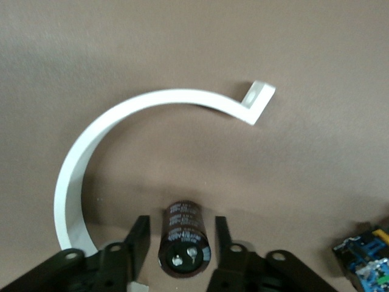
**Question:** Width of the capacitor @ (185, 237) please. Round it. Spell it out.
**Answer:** Three centimetres.

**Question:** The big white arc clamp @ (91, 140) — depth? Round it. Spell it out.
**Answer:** Thirteen centimetres.

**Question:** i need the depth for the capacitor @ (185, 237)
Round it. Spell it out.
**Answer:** Thirteen centimetres.

